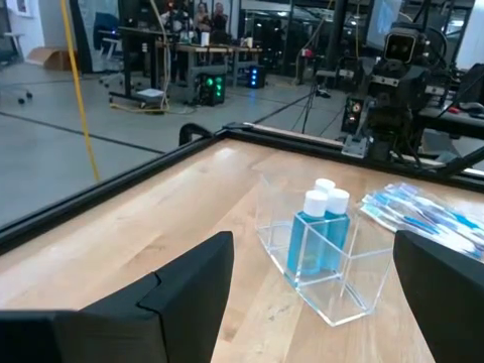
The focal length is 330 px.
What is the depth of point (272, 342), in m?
0.269
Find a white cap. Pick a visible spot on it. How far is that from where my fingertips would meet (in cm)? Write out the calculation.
Where the fingertips would meet: pixel (312, 241), depth ≈ 11.0 cm
White cap: pixel (316, 200), depth ≈ 32.6 cm
Forward = object depth - fingertip depth = 32.6 - 11.0 = 21.6 cm
Right of the fingertips ≈ 2.4 cm
Down from the fingertips ≈ -0.4 cm
Total distance = √(forward² + right² + down²) = √(21.6² + 2.4² + (-0.4)²) = 21.7 cm
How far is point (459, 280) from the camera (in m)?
0.072
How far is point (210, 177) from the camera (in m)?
0.549
